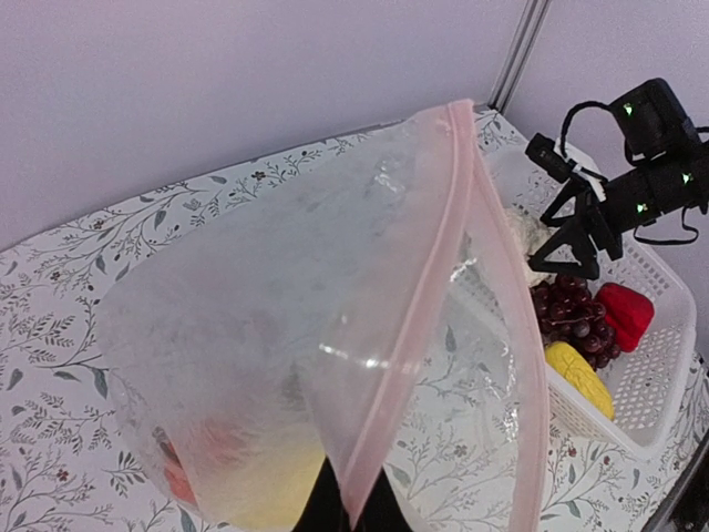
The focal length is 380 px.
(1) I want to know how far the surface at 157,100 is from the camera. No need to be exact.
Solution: 0.39 m.
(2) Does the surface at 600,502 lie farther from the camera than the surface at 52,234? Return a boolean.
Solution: False
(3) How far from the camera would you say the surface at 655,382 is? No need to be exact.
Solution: 0.35 m.
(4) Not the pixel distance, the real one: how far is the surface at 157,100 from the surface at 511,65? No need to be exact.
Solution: 0.64 m.
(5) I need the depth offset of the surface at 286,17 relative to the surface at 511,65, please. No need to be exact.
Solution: -0.25 m.
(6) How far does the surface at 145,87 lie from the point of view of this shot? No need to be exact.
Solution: 0.37 m.
